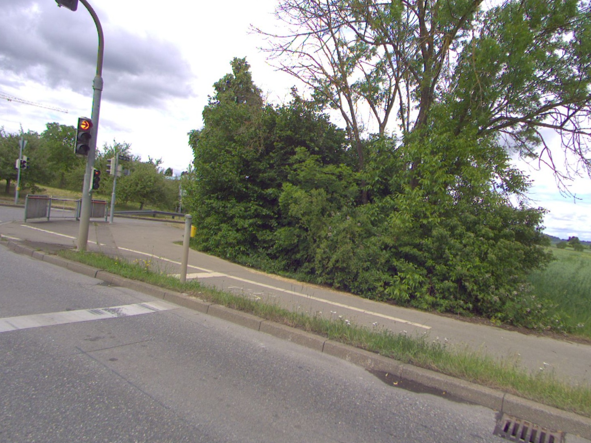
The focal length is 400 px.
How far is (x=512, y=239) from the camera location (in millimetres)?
9505

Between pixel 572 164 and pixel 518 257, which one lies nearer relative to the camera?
pixel 518 257

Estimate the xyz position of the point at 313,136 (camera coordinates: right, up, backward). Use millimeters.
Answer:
(612, 2732, -13501)

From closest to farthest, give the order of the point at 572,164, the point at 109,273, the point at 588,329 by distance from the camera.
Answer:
the point at 109,273
the point at 588,329
the point at 572,164

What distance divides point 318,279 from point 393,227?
2.60 m

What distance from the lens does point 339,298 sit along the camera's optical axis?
374 inches

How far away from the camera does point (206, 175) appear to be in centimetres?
1445

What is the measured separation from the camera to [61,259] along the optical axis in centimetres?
857

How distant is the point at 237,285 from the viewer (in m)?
9.30

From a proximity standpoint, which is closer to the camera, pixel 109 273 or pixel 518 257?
pixel 109 273

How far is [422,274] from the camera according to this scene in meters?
10.1

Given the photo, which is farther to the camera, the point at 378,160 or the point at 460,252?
the point at 378,160

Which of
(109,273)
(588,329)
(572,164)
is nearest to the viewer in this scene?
(109,273)

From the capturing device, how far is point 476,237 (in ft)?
32.6

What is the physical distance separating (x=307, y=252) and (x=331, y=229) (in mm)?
1366

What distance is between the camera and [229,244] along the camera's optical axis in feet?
44.4

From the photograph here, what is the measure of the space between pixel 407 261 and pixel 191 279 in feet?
16.8

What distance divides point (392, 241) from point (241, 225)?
4928mm

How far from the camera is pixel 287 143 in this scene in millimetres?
13347

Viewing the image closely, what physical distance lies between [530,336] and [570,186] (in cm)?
352

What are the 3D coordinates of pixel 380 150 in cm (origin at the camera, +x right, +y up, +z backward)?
(248, 199, -1160)

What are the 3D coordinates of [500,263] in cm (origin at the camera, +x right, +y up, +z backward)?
(531, -105, -1001)

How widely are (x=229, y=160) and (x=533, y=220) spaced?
9.40 metres
